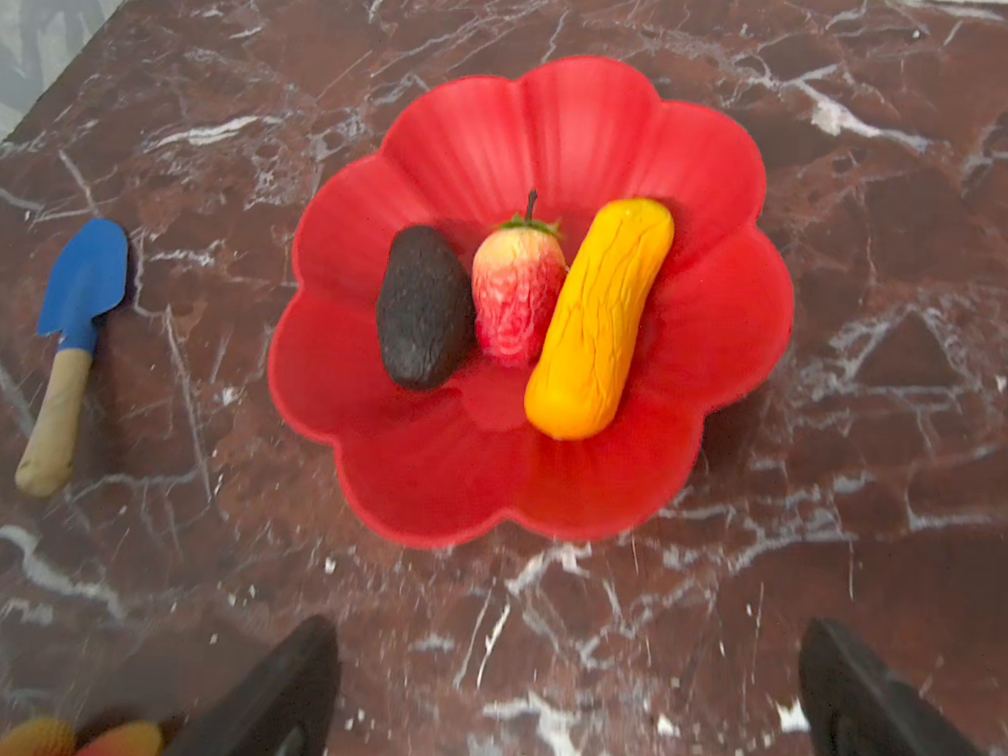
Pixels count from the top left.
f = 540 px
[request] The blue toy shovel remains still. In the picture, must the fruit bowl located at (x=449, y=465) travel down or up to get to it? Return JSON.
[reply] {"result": "up"}
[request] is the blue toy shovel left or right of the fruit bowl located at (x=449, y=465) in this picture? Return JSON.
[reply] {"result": "left"}
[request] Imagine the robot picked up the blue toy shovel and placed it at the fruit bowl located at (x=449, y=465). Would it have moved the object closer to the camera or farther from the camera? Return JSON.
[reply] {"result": "closer"}
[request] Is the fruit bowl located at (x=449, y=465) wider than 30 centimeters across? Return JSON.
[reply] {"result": false}
